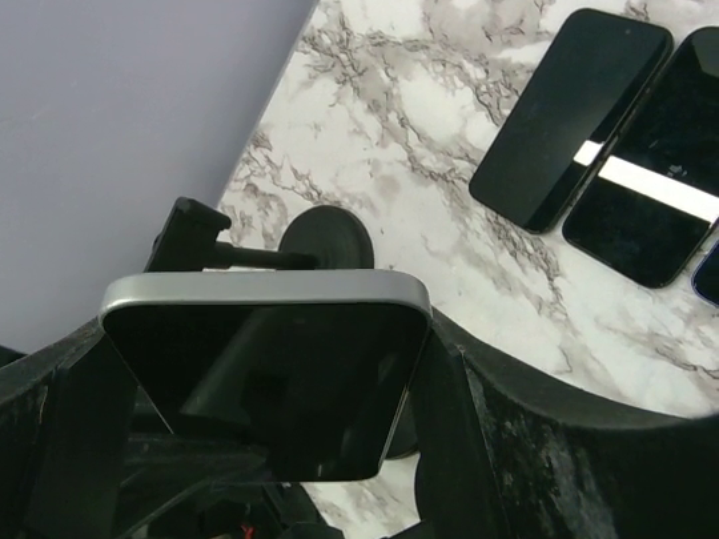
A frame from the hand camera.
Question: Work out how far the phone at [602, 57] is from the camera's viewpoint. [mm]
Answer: 338 mm.

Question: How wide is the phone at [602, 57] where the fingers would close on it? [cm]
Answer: 7.0 cm.

